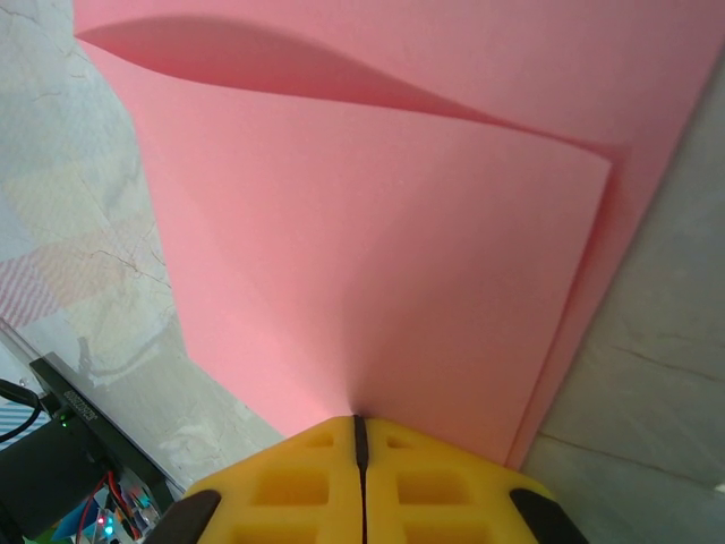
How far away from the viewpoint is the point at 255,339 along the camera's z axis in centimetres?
10.7

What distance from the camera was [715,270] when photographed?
4.2 centimetres

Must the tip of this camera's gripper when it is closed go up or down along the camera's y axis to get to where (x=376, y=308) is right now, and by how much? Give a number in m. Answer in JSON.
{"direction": "up", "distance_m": 0.029}

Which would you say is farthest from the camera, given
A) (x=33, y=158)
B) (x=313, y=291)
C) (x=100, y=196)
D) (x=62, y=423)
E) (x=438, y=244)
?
(x=62, y=423)

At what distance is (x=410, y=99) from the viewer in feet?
0.18

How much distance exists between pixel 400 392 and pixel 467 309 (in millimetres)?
25

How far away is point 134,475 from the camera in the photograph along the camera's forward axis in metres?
0.27

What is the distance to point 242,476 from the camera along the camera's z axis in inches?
2.59

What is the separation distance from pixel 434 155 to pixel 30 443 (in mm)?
360

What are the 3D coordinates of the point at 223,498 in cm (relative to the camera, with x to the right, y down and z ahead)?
(-1.8, 3.1, 6.0)

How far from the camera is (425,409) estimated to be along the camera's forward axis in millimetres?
78

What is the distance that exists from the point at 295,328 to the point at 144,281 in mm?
71

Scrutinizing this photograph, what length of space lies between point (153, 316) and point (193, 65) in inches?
3.78

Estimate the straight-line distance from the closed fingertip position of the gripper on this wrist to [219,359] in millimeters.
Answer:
55

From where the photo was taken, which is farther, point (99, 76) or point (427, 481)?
point (99, 76)

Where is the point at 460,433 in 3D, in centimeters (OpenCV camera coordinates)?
(1.8, 2.7, 7.5)

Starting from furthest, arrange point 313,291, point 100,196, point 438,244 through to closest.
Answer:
point 100,196
point 313,291
point 438,244

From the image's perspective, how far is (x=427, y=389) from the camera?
75 millimetres

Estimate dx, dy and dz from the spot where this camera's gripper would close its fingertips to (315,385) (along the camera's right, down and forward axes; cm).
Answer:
(-1.1, -1.0, 0.6)

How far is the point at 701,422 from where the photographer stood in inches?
1.93

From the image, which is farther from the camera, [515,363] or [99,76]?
[99,76]

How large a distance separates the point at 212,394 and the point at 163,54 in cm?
10.3

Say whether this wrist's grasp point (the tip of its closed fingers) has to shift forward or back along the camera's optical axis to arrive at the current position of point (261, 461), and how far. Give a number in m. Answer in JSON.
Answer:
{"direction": "back", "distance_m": 0.023}

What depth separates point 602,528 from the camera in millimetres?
65

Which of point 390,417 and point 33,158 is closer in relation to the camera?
point 390,417

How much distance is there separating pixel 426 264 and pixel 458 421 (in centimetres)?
2.9

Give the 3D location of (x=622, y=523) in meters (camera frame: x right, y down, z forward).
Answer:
(0.037, 0.035, 0.062)
